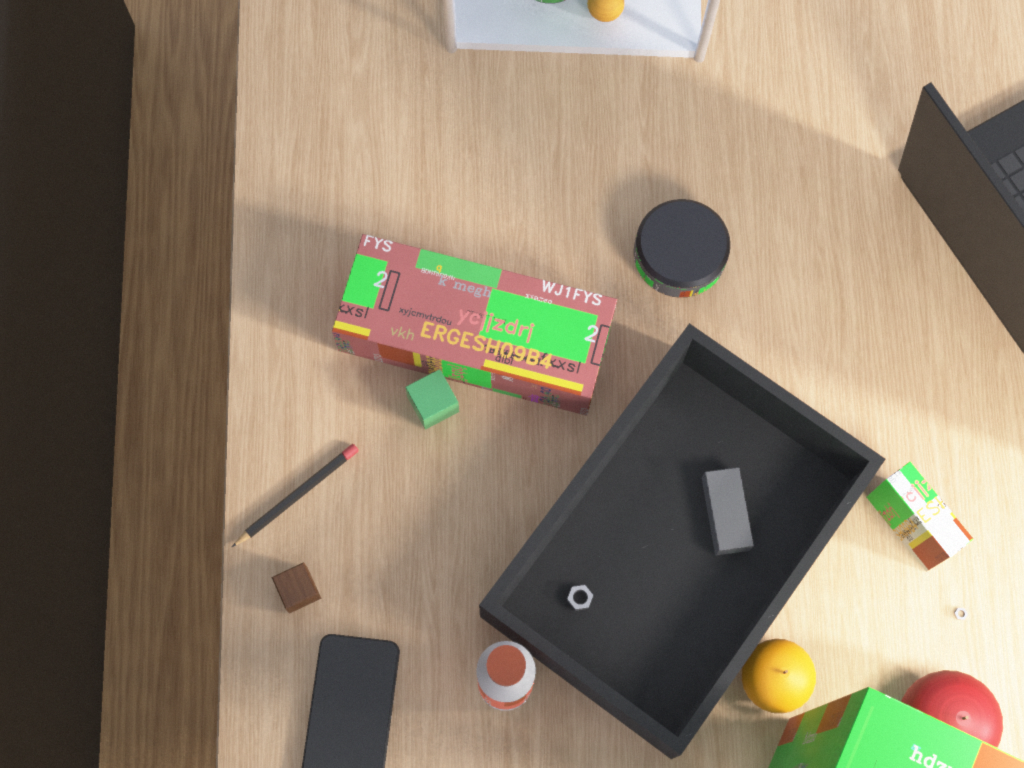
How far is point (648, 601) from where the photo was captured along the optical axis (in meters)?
1.360

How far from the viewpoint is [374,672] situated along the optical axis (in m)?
1.336

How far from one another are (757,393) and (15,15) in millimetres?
880

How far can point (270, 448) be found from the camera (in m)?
1.396

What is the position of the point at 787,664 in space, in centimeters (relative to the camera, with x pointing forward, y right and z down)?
(129.4, 22.5, 22.9)

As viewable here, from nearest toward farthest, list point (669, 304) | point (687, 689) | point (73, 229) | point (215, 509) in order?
point (687, 689)
point (669, 304)
point (73, 229)
point (215, 509)

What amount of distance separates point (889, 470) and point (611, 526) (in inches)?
9.91

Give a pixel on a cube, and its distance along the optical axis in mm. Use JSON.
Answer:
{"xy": [432, 399], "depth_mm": 1375}

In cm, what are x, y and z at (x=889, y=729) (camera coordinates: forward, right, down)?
(104.5, 24.9, 22.8)

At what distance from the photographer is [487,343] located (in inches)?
53.62

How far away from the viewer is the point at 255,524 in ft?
4.492

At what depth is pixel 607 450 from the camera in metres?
1.322

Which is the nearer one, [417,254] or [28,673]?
[417,254]

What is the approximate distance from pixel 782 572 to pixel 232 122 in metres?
1.155

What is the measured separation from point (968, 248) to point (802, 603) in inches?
13.64

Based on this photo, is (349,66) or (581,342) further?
(349,66)

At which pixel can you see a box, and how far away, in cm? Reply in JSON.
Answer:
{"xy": [474, 324], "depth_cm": 136.6}

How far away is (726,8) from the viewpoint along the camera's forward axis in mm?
1520

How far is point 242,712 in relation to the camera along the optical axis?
4.376 ft
